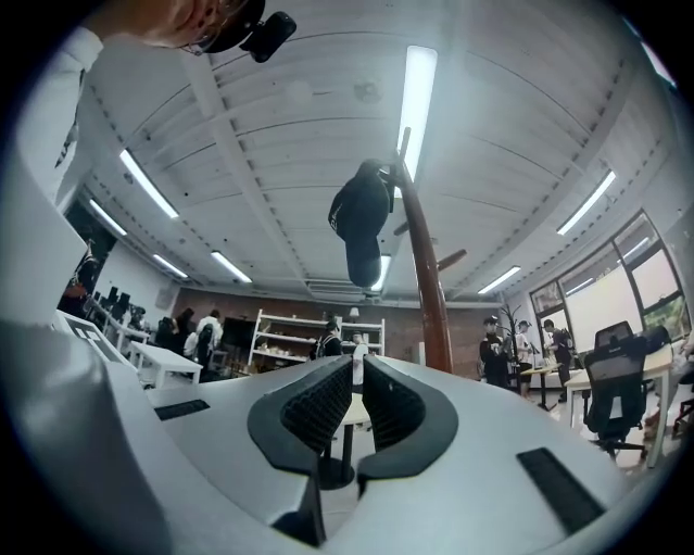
What's the z-distance of the surface at <269, 348> from the camera? Measure in m. Answer in JSON.

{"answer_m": 3.39}

If you stretched a string from the surface at <395, 238> straight to the surface at <479, 338>, how long would it be? Measure in m. Answer in JSON.

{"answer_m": 3.62}

distance camera the surface at <477, 342>
Measure in m. Answer in JSON.

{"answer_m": 3.31}

